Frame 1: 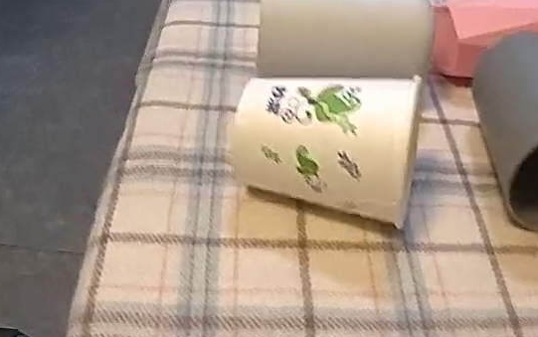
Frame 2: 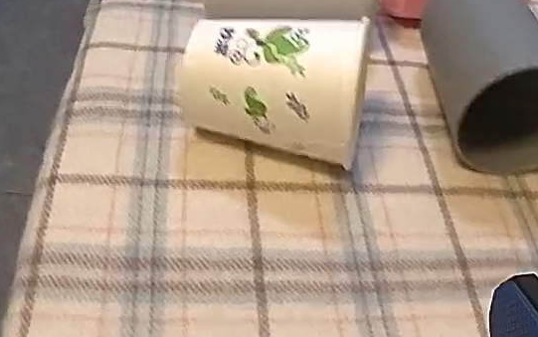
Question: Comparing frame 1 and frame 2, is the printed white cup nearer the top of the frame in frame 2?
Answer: yes

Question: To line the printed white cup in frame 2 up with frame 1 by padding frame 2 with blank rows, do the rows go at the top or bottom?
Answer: top

